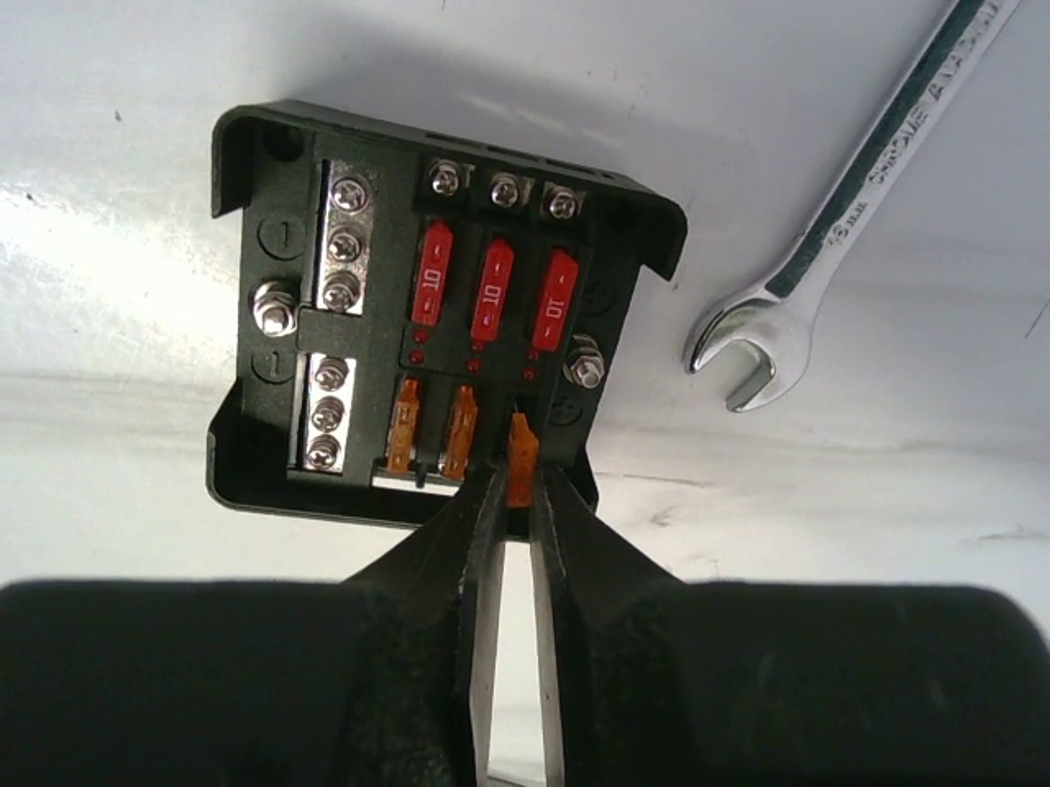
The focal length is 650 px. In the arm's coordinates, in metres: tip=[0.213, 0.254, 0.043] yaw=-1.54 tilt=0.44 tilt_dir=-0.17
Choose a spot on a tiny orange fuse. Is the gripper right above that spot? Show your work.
Tiny orange fuse: pixel (522, 446)
Going straight down, the gripper lands at: (505, 475)
Gap right in the image ≈ 0.004 m
Gap up in the image ≈ 0.010 m
Image right, in the arm's axes = (cos(yaw), sin(yaw)) = (cos(-1.54), sin(-1.54)) = (0.031, -1.000)
Image up, in the arm's axes = (-sin(yaw), cos(yaw)) = (1.000, 0.031)
Move = gap right * image right + gap up * image up = 0.004 * (0.031, -1.000) + 0.010 * (1.000, 0.031) = (0.010, -0.004) m
Target = tip + move = (0.213, 0.254) + (0.010, -0.004) = (0.223, 0.250) m
Length of the move = sqrt(0.010^2 + (-0.004)^2) = 0.011 m
Lined up (within 0.02 m)? 0.011 < 0.02, so yes
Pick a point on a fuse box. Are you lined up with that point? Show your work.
Fuse box: pixel (438, 282)
Going straight down, the gripper lands at: (505, 475)
Gap right in the image ≈ -0.012 m
Gap up in the image ≈ 0.046 m
Image right, in the arm's axes = (cos(yaw), sin(yaw)) = (cos(-1.54), sin(-1.54)) = (0.031, -1.000)
Image up, in the arm's axes = (-sin(yaw), cos(yaw)) = (1.000, 0.031)
Move = gap right * image right + gap up * image up = -0.012 * (0.031, -1.000) + 0.046 * (1.000, 0.031) = (0.046, 0.013) m
Target = tip + move = (0.213, 0.254) + (0.046, 0.013) = (0.259, 0.267) m
Length of the move = sqrt(0.046^2 + 0.013^2) = 0.048 m
Lined up (within 0.02 m)? 0.048 >= 0.02, so no
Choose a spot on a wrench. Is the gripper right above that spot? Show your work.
Wrench: pixel (771, 315)
Going straight down, the gripper lands at: (505, 475)
Gap right in the image ≈ 0.072 m
Gap up in the image ≈ 0.028 m
Image right, in the arm's axes = (cos(yaw), sin(yaw)) = (cos(-1.54), sin(-1.54)) = (0.031, -1.000)
Image up, in the arm's axes = (-sin(yaw), cos(yaw)) = (1.000, 0.031)
Move = gap right * image right + gap up * image up = 0.072 * (0.031, -1.000) + 0.028 * (1.000, 0.031) = (0.030, -0.071) m
Target = tip + move = (0.213, 0.254) + (0.030, -0.071) = (0.243, 0.183) m
Length of the move = sqrt(0.030^2 + (-0.071)^2) = 0.077 m
Lined up (within 0.02 m)? 0.077 >= 0.02, so no
